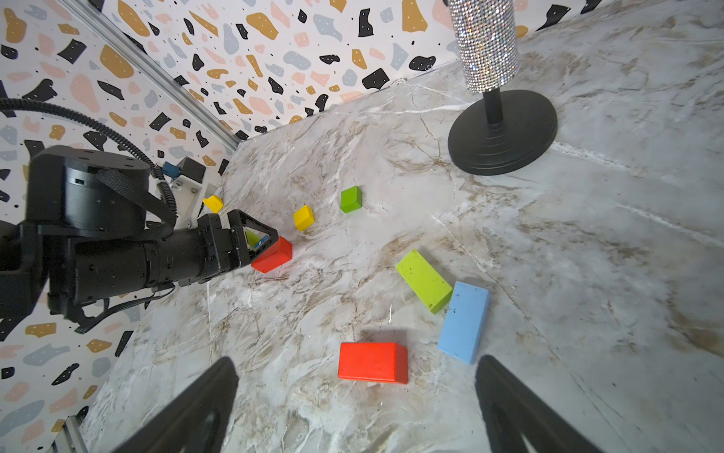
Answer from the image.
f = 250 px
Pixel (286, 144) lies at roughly 61.3 centimeters from the camera.
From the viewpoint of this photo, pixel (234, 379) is 9.5 centimeters away.
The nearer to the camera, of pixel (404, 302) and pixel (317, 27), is pixel (404, 302).
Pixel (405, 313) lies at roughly 26.6 centimeters from the camera.
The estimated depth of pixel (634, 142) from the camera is 23.1 centimeters.
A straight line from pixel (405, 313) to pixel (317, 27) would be 50.2 centimeters long.
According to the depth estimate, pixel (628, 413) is 16.1 centimeters from the camera.
